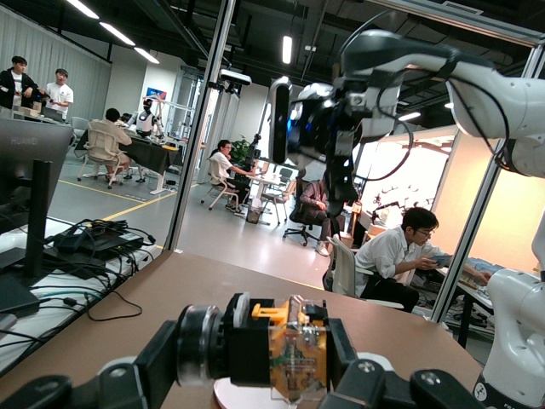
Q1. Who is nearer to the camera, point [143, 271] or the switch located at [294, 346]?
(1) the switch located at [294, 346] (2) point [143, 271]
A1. 1

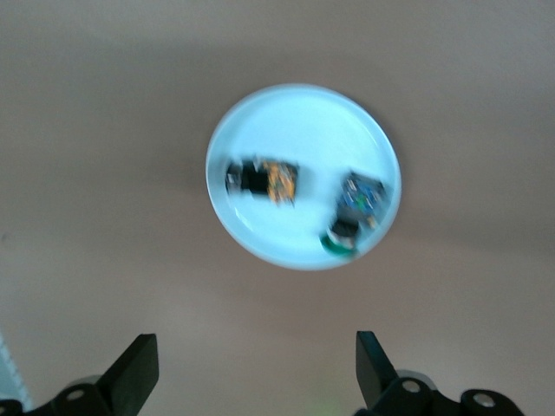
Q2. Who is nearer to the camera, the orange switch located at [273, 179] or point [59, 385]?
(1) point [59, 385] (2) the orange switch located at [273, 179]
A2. 2

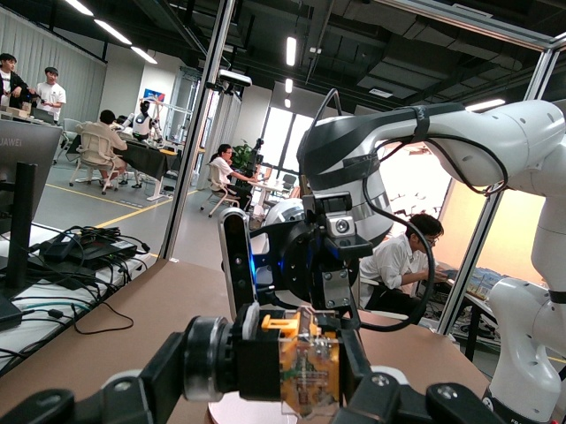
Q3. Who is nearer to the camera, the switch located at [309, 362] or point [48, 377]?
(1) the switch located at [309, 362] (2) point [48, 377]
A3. 1

